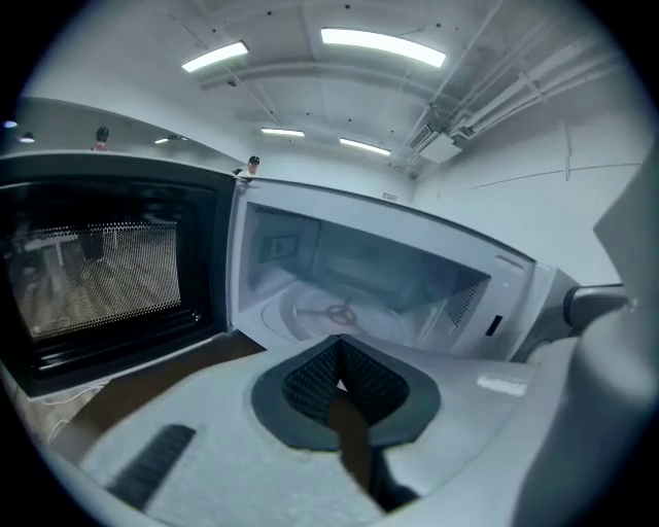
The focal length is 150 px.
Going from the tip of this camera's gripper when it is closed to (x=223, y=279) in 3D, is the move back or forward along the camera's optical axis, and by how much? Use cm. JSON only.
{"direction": "forward", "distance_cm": 7.8}

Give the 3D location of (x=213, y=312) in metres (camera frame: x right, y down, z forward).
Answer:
(-0.174, 0.074, 0.186)

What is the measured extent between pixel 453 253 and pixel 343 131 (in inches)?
198.69

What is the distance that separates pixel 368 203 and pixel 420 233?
0.051 metres

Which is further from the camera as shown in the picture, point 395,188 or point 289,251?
point 395,188

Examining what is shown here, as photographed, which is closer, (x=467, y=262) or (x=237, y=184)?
(x=467, y=262)

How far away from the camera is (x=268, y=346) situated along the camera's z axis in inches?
7.95

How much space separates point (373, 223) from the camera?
0.429 feet

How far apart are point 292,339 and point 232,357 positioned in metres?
0.103

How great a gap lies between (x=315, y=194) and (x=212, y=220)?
0.135 meters

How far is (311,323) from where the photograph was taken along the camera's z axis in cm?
25.7

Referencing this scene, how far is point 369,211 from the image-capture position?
0.130 metres

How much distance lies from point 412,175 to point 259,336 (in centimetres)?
603.7

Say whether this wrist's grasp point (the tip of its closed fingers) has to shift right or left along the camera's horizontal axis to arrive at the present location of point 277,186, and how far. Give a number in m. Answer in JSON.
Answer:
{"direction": "left", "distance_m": 0.070}

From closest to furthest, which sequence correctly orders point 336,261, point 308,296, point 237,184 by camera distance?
point 237,184 → point 308,296 → point 336,261

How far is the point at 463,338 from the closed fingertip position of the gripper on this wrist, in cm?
14.1

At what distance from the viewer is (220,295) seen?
0.189 metres

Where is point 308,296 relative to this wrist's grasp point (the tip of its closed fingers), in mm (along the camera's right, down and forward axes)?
(-64, 25, 223)

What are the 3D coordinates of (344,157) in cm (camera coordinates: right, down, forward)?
(34.4, -343.9, 459.2)

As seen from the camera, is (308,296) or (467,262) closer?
(467,262)

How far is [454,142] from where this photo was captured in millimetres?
1996

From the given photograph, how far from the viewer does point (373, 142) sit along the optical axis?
3.646 metres

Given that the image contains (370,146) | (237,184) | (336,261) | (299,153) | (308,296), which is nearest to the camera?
(237,184)

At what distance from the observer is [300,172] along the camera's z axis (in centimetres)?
482.2

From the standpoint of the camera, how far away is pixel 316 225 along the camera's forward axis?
40.8 centimetres

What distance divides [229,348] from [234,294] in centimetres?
9.1

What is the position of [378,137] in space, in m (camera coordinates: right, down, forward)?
(1.182, -3.316, 3.413)
